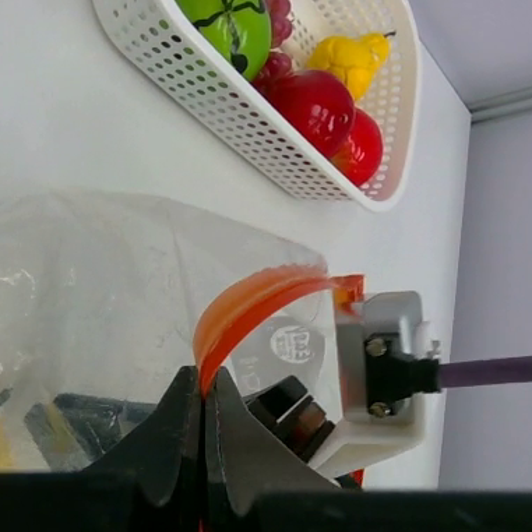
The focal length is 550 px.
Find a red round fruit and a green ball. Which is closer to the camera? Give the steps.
Red round fruit: pixel (312, 99), depth ≈ 42.1 cm
Green ball: pixel (225, 6), depth ≈ 35.4 cm
Depths: 35.4 < 42.1
Closer to the camera: green ball
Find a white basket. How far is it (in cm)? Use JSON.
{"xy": [141, 17], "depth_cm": 34.1}
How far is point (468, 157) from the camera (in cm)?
91.4
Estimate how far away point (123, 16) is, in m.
0.351
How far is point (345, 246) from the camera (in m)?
0.603
